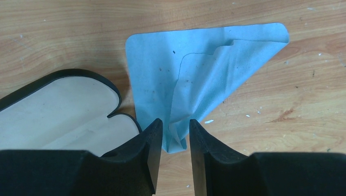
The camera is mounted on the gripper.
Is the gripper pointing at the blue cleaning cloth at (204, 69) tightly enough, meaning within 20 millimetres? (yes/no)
No.

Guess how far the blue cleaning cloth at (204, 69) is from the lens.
About 152 millimetres.

